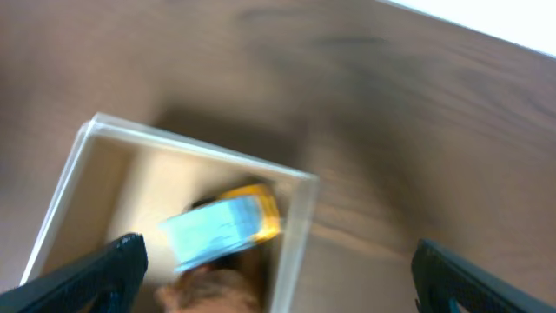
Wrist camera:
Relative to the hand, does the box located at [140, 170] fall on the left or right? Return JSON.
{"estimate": "left"}
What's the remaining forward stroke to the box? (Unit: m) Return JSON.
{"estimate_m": 0.213}
